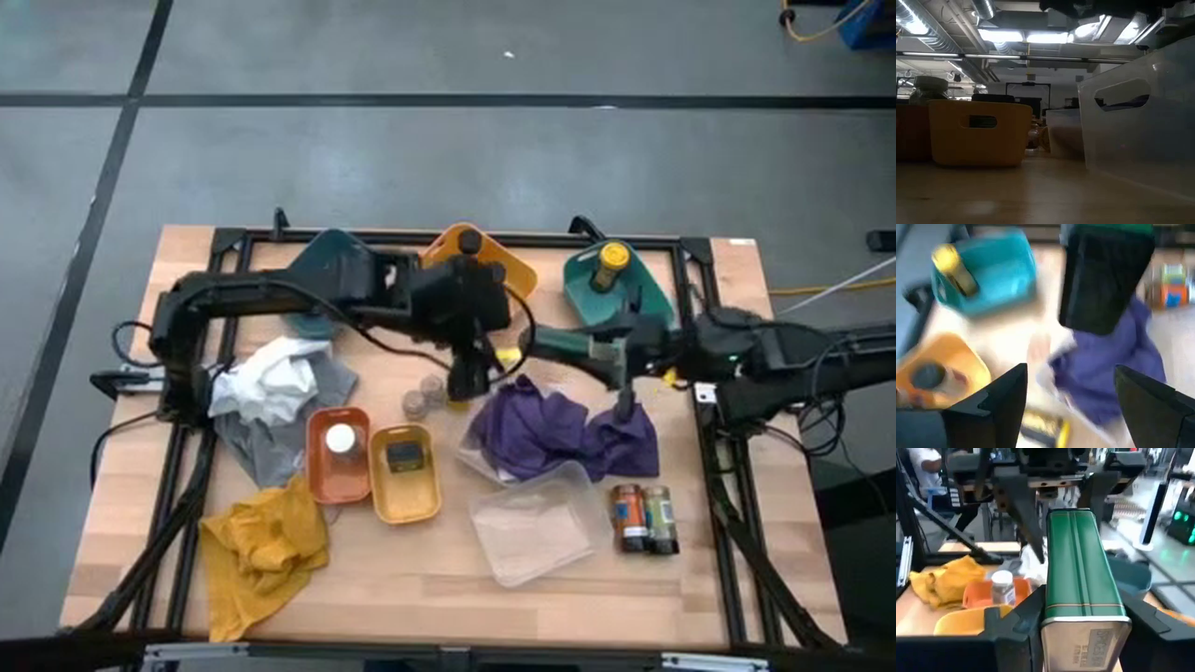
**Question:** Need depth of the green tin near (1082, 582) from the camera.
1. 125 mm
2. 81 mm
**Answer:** 2

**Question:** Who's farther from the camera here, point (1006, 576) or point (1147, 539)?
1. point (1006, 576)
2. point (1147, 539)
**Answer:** 2

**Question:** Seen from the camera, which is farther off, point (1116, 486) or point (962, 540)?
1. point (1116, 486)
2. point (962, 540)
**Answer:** 2

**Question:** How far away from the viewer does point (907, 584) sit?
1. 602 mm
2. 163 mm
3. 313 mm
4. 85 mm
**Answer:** 1

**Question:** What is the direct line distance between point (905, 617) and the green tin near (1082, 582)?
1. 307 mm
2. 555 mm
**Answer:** 2

